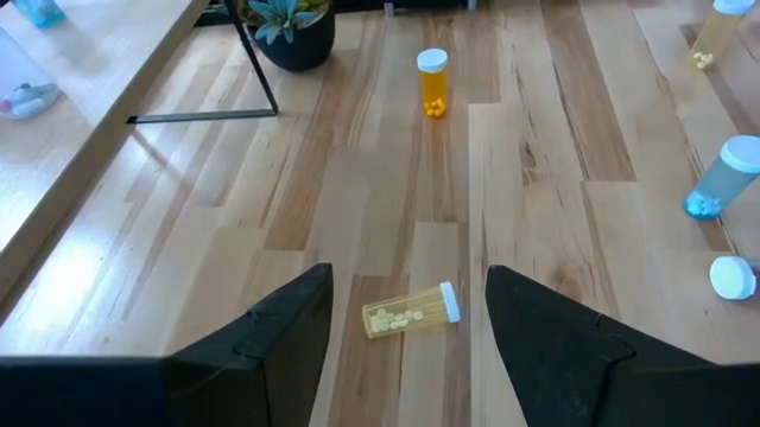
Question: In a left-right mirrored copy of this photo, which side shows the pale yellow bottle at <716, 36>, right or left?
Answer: left

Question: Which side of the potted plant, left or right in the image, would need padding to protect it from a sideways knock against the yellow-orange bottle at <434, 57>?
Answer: right

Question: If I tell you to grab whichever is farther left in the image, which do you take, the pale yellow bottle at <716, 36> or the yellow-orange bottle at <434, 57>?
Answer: the yellow-orange bottle

